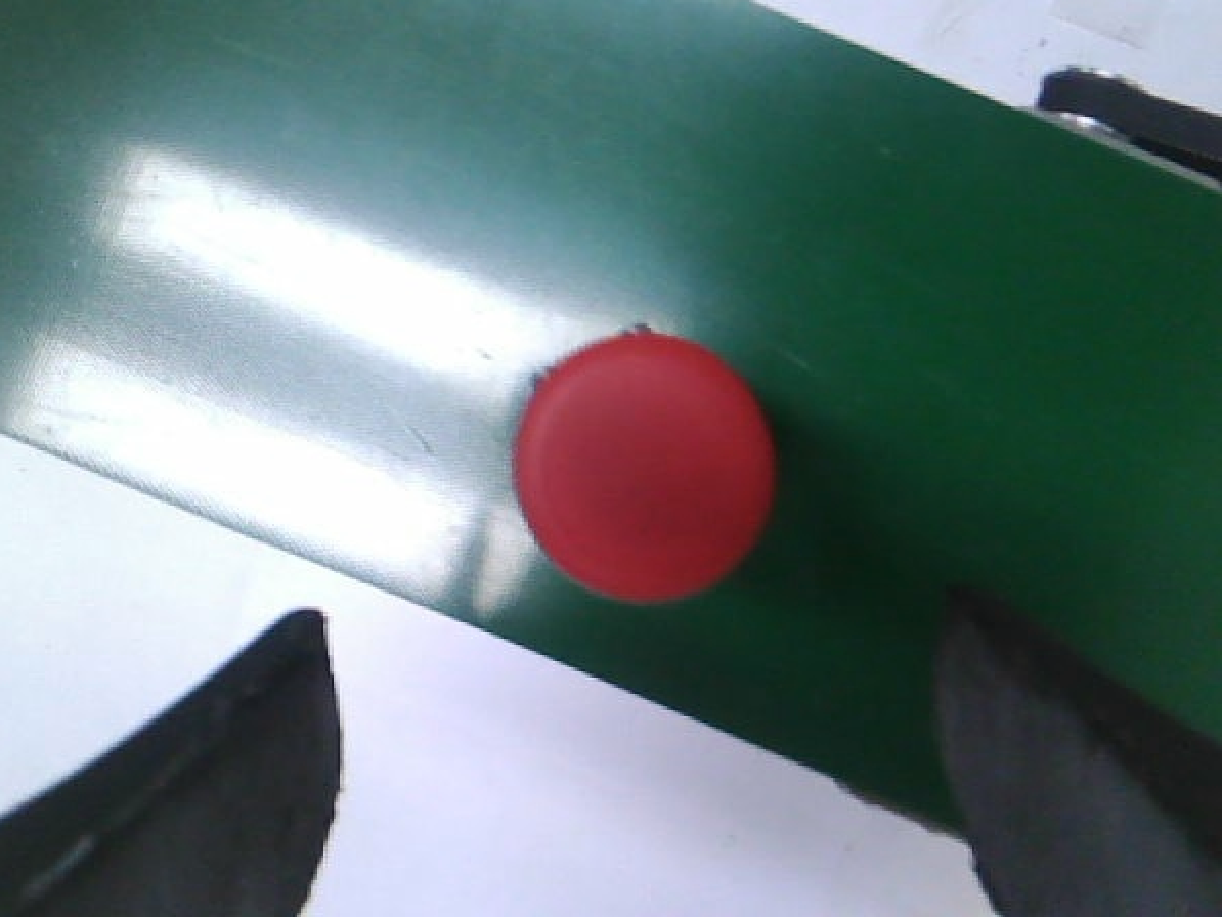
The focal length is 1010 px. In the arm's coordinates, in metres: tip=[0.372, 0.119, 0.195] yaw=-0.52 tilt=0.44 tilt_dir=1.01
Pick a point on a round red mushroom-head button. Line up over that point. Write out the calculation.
Round red mushroom-head button: at (645, 455)
Going straight down, the gripper lands at: (644, 617)
Error right in the picture: about 0.000 m
Error up in the picture: about 0.028 m
Picture right, in the arm's axes = (cos(yaw), sin(yaw)) = (cos(-0.52), sin(-0.52)) = (0.868, -0.497)
Picture up, in the arm's axes = (-sin(yaw), cos(yaw)) = (0.497, 0.868)
Move = error right * picture right + error up * picture up = 0.000 * (0.868, -0.497) + 0.028 * (0.497, 0.868) = (0.014, 0.024) m
Target = tip + move = (0.372, 0.119) + (0.014, 0.024) = (0.386, 0.143) m
Length of the move = sqrt(0.014^2 + 0.024^2) = 0.028 m
Lined up to begin with (within 0.02 m)? 0.028 >= 0.02, so no
